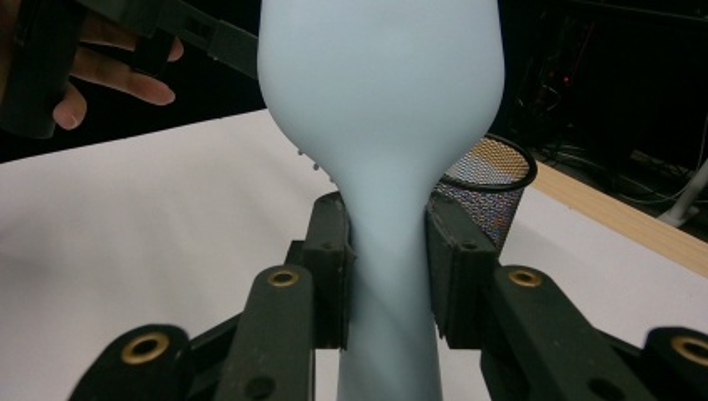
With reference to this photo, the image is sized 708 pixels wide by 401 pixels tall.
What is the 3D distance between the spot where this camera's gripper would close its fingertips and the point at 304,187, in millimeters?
293

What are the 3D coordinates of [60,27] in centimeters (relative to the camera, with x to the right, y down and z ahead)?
(-14.7, -8.6, 18.1)

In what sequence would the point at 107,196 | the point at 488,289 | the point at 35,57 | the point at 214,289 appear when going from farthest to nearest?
the point at 107,196 → the point at 214,289 → the point at 35,57 → the point at 488,289

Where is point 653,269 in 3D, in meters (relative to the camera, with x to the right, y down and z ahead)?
(0.260, 0.061, 0.312)

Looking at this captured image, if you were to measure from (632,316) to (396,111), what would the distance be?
0.983 feet

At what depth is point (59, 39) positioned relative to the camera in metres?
0.183

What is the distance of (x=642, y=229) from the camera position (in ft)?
1.279

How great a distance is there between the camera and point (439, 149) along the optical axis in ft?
0.278

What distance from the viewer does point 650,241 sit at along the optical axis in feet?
1.224

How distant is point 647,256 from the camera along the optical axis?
325 mm

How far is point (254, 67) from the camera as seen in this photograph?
22.7 centimetres

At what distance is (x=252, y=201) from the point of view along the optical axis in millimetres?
375

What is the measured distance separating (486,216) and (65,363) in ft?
0.960

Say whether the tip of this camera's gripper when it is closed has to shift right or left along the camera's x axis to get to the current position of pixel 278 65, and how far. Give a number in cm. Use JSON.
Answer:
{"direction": "left", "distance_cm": 2.6}

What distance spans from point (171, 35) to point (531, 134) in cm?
190.2

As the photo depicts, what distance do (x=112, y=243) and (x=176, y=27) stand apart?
20.8 cm

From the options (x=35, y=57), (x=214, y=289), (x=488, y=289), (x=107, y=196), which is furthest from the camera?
(x=107, y=196)

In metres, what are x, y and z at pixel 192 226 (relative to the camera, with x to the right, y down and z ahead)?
(-0.151, 0.025, 0.340)

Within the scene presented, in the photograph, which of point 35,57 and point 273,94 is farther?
point 35,57

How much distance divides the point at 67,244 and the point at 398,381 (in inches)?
13.92

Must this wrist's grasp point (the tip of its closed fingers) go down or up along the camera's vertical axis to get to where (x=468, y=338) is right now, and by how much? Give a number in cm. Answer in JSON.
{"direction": "down", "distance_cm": 2.2}

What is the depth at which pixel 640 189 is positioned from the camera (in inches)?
59.64

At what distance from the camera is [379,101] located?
0.078 m

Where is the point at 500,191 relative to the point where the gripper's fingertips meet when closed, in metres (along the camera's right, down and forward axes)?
(0.087, -0.012, 0.124)

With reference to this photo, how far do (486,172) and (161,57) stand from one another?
0.252m

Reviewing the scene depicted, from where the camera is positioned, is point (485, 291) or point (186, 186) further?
point (186, 186)

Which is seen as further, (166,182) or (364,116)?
(166,182)
